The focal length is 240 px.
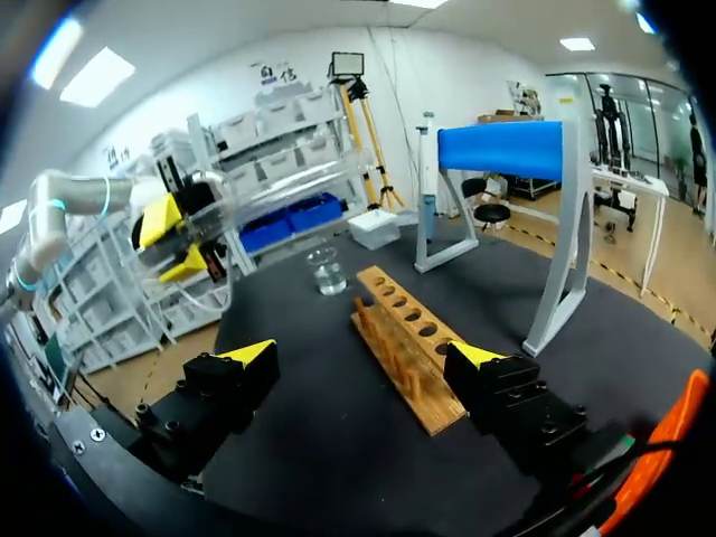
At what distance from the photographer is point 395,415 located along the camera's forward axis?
0.226 m

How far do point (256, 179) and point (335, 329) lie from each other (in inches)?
61.76

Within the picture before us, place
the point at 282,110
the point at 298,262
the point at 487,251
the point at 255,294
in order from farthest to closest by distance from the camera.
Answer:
the point at 282,110
the point at 298,262
the point at 255,294
the point at 487,251

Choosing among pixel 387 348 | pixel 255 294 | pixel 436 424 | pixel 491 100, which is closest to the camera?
pixel 436 424

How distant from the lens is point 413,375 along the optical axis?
19.6 centimetres

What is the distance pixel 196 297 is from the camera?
1.792 m

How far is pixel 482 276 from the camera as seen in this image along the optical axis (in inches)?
15.73

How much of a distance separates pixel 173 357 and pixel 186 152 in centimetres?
184.6

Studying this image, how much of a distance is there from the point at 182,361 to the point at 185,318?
454mm

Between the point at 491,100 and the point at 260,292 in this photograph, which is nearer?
the point at 260,292

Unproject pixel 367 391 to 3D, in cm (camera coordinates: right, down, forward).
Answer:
(0.6, 16.5, 26.8)

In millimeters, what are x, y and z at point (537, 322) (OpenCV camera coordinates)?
(211, 74, 220)

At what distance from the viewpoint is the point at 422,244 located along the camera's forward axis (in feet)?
1.480

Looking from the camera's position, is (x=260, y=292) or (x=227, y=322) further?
(x=260, y=292)

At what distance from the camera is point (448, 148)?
0.330 metres

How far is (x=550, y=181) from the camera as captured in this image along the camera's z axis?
2487mm

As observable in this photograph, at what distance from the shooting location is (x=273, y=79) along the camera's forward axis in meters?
1.715

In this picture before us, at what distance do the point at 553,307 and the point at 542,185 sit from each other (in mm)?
3385

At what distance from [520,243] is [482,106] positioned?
88.70 inches

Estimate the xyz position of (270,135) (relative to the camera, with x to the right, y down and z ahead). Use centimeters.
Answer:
(-69.3, -94.0, 149.7)

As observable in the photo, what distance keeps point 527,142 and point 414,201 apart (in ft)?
8.551

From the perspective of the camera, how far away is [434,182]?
360 mm
